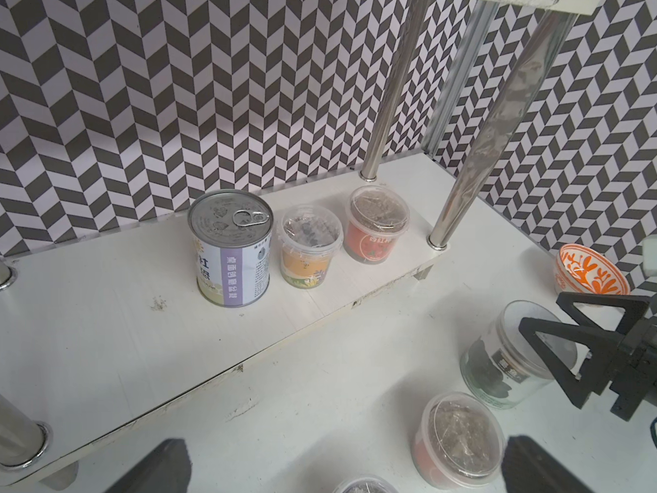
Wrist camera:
Please tell me the depth of the white-lidded jar at pixel [509, 356] as seen from the camera.
34.7 cm
How far back from the lens is the silver can at pixel [230, 248]?
28.3 cm
For this image, is the camera closer to the orange tub at pixel [376, 223] or not, when compared with the spot at pixel [471, 483]? Write 1 for yes and 0 for no.
0
How far does the spot at pixel [442, 458] lie from the point of view of this shot?
29.2 cm
I want to know how far the spot at pixel [564, 190] is from the camera.
64.9 cm
Please compute the straight-line distance between the white-lidded jar at pixel [509, 356] and the yellow tub at pixel [309, 246].
23.6 cm
At what distance from the camera does the yellow tub at pixel [309, 246] appear?
33.1 cm
